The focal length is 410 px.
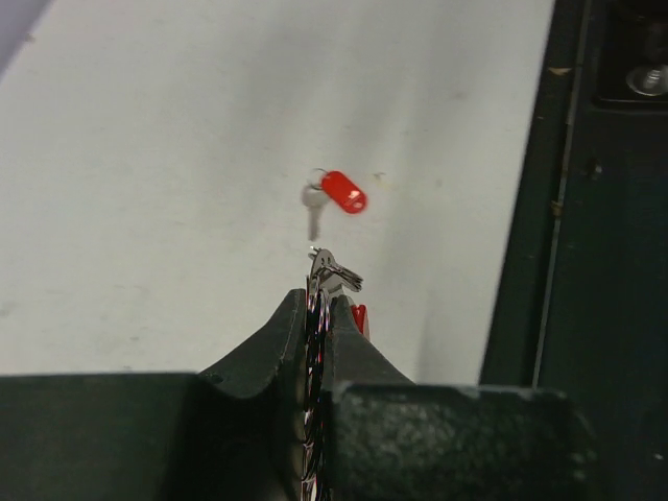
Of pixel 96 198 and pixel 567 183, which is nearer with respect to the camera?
pixel 567 183

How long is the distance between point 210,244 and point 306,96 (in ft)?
0.554

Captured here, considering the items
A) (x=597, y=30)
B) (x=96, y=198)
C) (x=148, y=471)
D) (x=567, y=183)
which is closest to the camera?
(x=148, y=471)

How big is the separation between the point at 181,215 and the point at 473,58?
0.298 m

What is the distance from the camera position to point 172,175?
407 millimetres

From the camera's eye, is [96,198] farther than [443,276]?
Yes

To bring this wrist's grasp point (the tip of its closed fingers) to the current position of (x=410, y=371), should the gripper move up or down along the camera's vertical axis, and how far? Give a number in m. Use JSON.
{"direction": "down", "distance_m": 0.060}

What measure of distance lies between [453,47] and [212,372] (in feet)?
1.245

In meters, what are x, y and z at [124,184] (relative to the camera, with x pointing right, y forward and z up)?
(-0.215, 0.422, 0.073)

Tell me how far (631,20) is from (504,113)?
0.115 m

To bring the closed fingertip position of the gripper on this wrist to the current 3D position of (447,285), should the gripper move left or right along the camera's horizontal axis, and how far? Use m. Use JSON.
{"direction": "right", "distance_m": 0.086}

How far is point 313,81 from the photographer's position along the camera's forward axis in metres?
0.400

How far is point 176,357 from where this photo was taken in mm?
330

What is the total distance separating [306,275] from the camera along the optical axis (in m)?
0.318

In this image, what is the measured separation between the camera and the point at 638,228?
26.6cm

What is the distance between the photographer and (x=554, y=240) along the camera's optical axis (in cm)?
28.2

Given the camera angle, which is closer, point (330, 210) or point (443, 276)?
point (443, 276)

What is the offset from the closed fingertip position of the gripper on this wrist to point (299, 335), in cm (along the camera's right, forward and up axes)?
(-0.3, -4.8, -0.3)

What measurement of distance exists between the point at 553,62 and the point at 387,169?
0.536ft

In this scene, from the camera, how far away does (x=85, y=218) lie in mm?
421

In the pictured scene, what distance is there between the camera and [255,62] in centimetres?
43.4

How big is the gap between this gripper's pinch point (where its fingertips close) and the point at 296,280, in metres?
0.177

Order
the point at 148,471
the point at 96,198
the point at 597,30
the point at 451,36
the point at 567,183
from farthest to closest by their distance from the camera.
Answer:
the point at 96,198 → the point at 451,36 → the point at 597,30 → the point at 567,183 → the point at 148,471

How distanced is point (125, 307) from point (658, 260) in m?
0.405

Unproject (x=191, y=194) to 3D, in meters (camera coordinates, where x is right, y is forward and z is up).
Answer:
(-0.134, 0.390, 0.058)

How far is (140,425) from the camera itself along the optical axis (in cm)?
3.1

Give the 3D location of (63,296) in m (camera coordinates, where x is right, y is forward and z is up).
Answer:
(-0.258, 0.389, -0.040)
